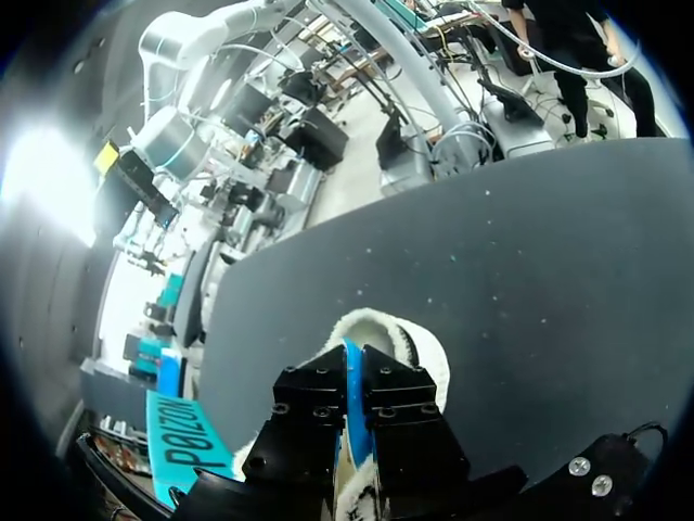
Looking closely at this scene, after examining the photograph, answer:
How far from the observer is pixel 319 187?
2.041 m

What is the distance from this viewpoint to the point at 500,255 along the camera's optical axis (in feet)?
0.456

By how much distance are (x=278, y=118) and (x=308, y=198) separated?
884 millimetres

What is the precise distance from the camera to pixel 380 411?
68 millimetres

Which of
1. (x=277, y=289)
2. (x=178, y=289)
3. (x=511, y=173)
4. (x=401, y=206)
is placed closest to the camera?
(x=511, y=173)

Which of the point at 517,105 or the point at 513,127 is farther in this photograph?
the point at 513,127

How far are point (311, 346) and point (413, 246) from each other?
14.5cm

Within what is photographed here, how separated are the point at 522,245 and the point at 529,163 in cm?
8.3

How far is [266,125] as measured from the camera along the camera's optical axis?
181.7 cm

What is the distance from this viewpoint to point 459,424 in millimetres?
110

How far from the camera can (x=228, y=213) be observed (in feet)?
10.407

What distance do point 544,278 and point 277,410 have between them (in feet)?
0.537

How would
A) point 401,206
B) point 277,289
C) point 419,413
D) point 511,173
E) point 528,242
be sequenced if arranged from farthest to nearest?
point 277,289 → point 401,206 → point 511,173 → point 528,242 → point 419,413

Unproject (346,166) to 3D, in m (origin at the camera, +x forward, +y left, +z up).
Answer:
(1.884, 0.060, 0.880)

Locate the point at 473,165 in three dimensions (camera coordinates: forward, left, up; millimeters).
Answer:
(851, -534, 451)

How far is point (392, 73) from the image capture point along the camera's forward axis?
2068mm

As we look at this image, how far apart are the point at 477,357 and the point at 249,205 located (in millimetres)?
2416

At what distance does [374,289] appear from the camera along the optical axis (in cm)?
20.7

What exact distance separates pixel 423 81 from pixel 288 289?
0.819 meters

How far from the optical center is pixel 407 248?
7.85 inches

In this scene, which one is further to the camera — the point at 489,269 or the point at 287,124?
the point at 287,124

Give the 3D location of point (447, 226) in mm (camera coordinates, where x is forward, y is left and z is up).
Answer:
(179, -78, 34)

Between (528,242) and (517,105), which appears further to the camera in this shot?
(517,105)
